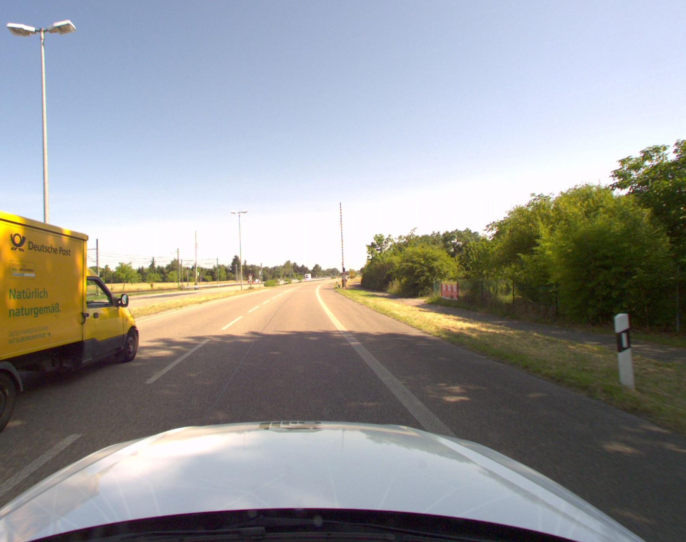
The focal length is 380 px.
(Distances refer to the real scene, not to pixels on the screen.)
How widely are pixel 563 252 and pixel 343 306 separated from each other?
9.50 metres

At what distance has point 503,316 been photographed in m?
18.7

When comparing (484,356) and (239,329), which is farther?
(239,329)

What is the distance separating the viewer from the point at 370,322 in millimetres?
13104

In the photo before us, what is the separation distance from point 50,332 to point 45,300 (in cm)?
44

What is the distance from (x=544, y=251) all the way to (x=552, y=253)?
6.90 ft

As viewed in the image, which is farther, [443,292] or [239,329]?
[443,292]

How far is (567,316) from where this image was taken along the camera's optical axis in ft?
52.7

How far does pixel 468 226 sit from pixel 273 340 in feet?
261

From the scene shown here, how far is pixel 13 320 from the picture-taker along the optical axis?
351cm

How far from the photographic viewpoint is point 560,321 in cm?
1604

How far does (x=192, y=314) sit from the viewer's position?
1588 cm

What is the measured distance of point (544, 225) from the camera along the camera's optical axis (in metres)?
17.2

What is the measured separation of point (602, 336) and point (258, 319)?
10.8 metres

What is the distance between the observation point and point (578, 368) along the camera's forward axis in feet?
19.9

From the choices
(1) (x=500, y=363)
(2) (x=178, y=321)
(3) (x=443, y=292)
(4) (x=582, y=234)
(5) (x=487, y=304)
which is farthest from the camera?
(3) (x=443, y=292)

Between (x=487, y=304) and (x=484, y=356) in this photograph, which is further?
(x=487, y=304)

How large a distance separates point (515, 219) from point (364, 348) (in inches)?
581

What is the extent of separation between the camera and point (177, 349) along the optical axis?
25.6 ft

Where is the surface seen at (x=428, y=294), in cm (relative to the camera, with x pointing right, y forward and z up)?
(708, 3473, -202)

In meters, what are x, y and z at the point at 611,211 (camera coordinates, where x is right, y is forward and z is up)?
(9.68, 15.87, 2.15)

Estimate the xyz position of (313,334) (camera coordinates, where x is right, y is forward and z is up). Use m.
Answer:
(-0.87, 10.20, -1.70)

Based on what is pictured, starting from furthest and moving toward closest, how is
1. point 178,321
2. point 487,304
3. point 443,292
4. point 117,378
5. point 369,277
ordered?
point 369,277, point 443,292, point 487,304, point 178,321, point 117,378
